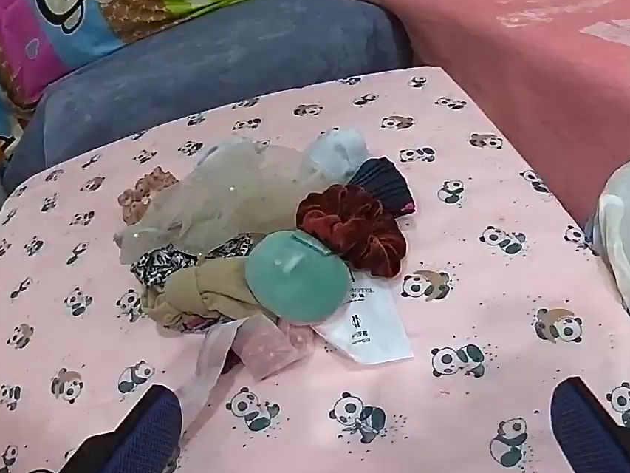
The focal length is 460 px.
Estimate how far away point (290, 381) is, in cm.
29.6
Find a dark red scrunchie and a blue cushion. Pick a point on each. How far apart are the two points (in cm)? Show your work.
Dark red scrunchie: pixel (346, 219), depth ≈ 33.6 cm
Blue cushion: pixel (281, 39), depth ≈ 78.3 cm
Difference across the image ≈ 40.1 cm
Depth difference = 78.3 − 33.6 = 44.7 cm
Straight-line distance = √(difference across the image² + depth difference²) = √(40.1² + 44.7²) = 60.1 cm
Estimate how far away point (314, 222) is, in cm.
31.6
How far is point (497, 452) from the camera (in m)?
0.244
